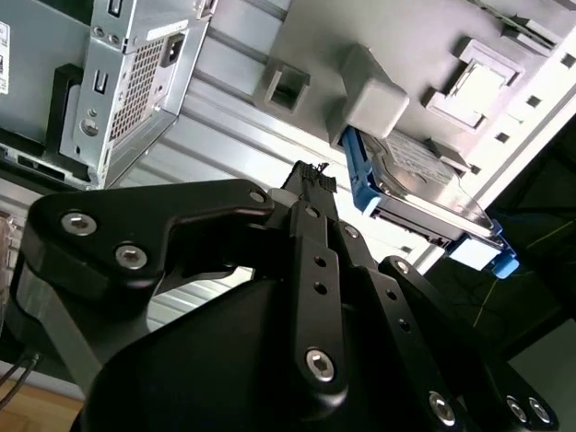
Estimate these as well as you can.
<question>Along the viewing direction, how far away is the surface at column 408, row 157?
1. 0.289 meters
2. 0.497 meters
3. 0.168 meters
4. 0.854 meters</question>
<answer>1</answer>
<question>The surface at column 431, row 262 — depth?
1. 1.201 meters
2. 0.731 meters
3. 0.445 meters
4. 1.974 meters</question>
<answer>3</answer>
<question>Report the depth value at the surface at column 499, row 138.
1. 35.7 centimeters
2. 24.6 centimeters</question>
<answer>1</answer>
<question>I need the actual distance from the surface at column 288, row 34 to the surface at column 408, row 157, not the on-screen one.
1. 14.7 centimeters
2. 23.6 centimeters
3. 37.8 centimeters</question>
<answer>1</answer>
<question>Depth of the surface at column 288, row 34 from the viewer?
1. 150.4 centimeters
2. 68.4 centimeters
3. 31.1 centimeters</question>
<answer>3</answer>
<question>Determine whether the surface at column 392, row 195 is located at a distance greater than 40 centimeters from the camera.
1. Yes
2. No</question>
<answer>2</answer>
